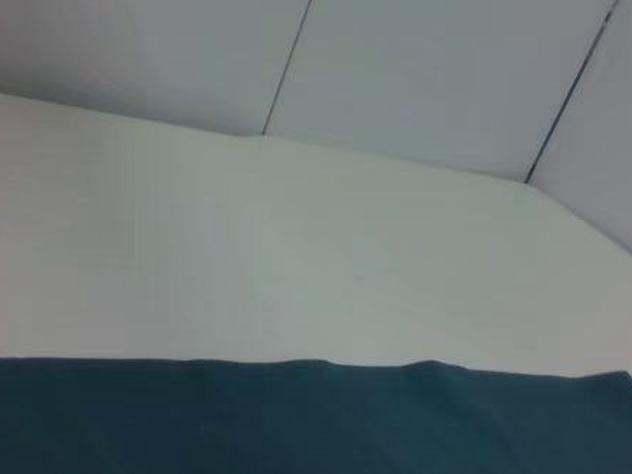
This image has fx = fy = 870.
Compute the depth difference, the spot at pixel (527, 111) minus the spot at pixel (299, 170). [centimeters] 20
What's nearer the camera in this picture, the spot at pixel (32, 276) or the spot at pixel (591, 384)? spot at pixel (32, 276)
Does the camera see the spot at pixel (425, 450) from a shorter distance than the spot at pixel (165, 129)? Yes
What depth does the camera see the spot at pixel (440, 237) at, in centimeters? 81
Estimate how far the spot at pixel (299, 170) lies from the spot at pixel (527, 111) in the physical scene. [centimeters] 34
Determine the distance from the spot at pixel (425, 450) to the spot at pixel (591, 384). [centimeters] 19
